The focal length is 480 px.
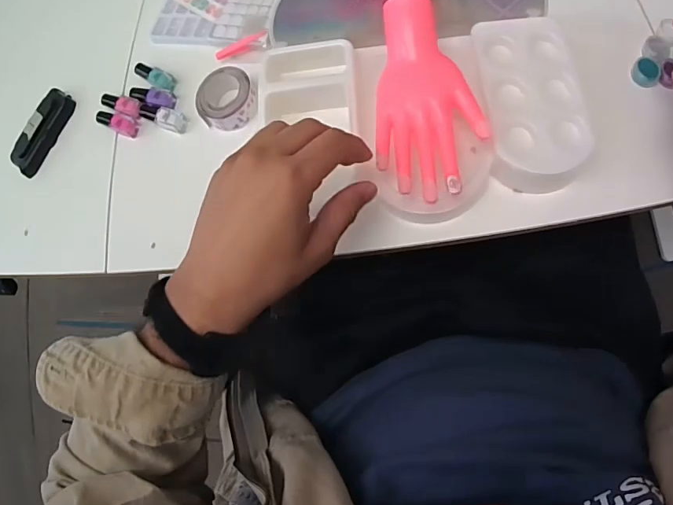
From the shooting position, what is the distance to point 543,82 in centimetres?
37.1

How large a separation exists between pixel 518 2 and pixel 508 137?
0.125 metres

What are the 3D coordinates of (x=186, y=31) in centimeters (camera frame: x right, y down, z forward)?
(-18.4, -24.4, 50.1)

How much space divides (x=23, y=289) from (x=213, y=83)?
1.356m

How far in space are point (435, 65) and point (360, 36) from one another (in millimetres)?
87

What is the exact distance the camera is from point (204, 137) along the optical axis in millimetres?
468

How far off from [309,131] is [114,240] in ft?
0.931

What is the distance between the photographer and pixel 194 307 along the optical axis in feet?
0.929

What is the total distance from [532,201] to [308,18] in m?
0.254

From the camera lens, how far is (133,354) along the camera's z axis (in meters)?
0.290

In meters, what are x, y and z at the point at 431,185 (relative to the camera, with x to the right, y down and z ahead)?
(0.070, -0.049, 0.352)

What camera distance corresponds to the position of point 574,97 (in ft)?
1.193

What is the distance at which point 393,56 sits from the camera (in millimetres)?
371

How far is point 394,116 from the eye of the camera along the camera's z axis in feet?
1.198

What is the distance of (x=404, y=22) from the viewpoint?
36.8 cm

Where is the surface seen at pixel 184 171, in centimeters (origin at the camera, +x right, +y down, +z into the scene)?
(-15.5, -7.6, 46.8)

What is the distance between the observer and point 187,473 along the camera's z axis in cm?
33.6
